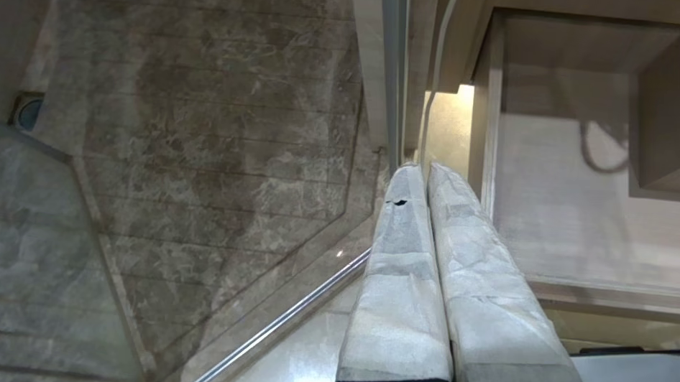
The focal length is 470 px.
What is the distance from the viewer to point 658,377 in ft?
1.976

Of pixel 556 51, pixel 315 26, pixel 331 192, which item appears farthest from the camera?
pixel 315 26

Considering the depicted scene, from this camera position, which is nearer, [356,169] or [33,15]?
[356,169]

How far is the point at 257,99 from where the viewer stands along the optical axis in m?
0.996

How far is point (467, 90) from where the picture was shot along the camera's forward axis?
95.4 centimetres

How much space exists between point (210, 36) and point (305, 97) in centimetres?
25.6

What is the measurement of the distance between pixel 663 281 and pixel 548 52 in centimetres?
37.1

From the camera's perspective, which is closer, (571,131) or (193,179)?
(571,131)

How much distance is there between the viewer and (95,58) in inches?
41.83

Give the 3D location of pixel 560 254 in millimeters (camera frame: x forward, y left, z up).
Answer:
(645, -316, -91)

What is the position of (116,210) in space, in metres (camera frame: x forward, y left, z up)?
(0.955, 0.432, -0.038)

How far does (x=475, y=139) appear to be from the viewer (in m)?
0.648

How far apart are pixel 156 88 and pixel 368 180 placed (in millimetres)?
487

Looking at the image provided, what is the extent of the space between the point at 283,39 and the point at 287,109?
16.6cm

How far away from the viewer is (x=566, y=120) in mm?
689

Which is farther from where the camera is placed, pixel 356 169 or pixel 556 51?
pixel 356 169

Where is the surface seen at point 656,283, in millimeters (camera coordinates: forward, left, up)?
(623, -450, -131)

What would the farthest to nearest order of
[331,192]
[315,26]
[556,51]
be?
[315,26], [331,192], [556,51]

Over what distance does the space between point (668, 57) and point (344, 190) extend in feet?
1.893

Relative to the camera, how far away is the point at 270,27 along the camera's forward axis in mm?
1042

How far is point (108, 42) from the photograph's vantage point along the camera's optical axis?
1071mm

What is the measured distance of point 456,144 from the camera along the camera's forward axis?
921 mm

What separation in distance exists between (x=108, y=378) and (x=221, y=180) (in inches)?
15.79
